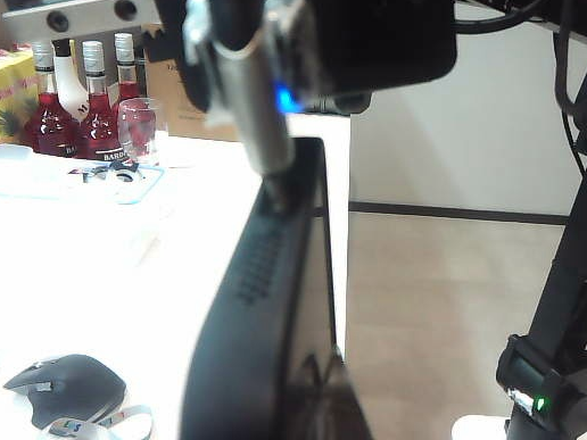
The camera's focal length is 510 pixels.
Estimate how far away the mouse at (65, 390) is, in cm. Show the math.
Real size ≈ 6.1 cm
Edge pixels: (60, 357), (69, 416)
Size in pixels = √((69 − 60)² + (416 − 357)²) = 60 px
Distance from the camera = focal length × real size / size in pixels = 510 × 6.1 / 60 = 51.9 cm
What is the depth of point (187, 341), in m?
0.647
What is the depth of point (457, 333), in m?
1.791
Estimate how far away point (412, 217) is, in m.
2.533
